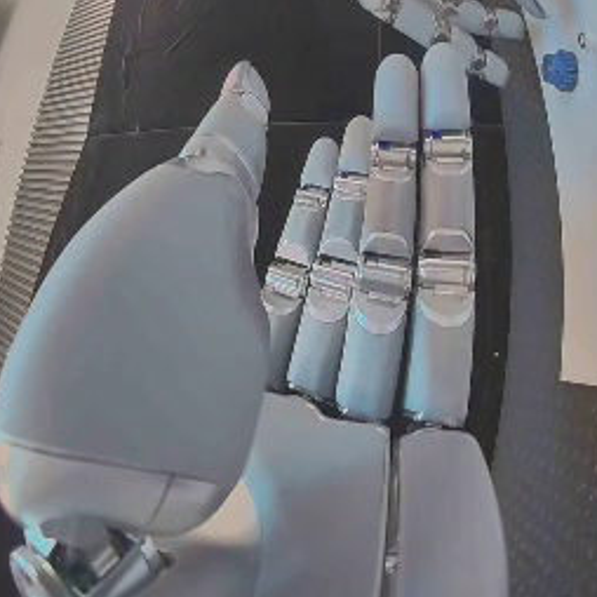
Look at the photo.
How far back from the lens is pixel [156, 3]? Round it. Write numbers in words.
eighty-nine centimetres
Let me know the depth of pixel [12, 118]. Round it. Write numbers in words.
one hundred seven centimetres
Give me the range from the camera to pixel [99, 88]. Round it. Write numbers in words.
ninety-four centimetres
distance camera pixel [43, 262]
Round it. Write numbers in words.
ninety-seven centimetres
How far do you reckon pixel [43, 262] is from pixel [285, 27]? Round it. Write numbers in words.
one hundred twelve centimetres
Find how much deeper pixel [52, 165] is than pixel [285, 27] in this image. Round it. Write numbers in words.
twenty-four centimetres
